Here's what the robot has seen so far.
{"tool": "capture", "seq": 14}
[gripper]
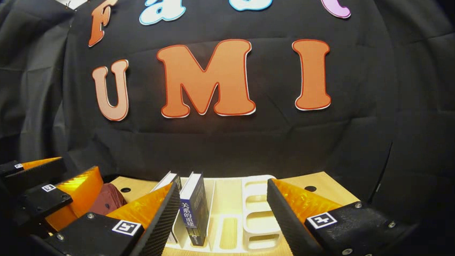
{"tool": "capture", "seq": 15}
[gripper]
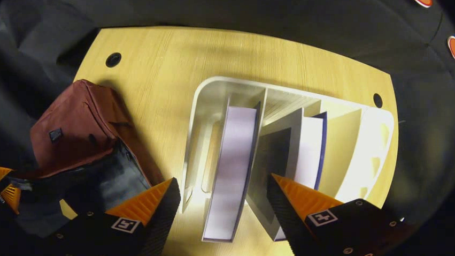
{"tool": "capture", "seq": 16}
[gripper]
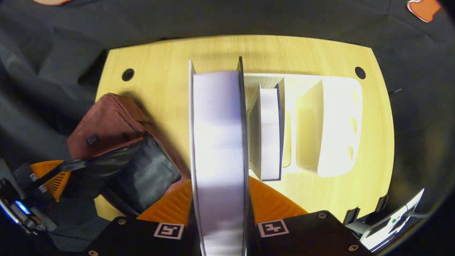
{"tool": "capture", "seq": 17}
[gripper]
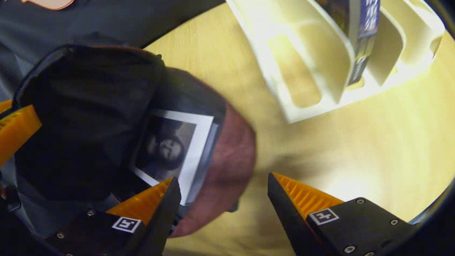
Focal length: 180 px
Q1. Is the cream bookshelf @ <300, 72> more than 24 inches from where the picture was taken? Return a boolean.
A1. false

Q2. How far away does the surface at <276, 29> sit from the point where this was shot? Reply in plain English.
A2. The camera is 11.5 inches from the surface at <276, 29>.

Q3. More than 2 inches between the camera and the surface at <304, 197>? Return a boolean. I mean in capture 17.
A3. true

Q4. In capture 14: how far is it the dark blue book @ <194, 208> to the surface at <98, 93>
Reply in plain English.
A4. They're about 29.1 inches apart.

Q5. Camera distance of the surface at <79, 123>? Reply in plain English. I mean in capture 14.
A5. 27.2 inches from the camera.

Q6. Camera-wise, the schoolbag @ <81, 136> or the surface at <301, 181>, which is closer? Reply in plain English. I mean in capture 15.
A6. Pretty sure it's the surface at <301, 181>.

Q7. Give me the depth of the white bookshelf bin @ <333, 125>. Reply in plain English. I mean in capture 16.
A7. Depth: 12.0 inches.

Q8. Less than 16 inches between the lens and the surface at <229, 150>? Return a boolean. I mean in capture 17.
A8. true

